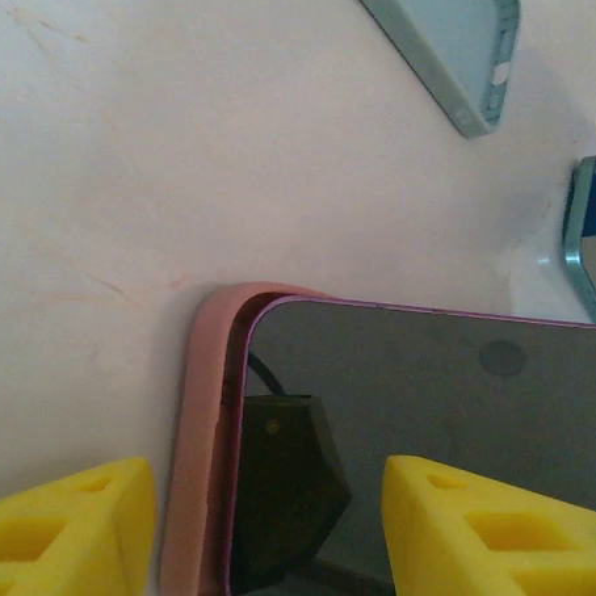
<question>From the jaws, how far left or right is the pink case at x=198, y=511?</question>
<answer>13mm to the left</answer>
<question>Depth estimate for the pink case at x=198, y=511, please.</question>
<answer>99mm</answer>
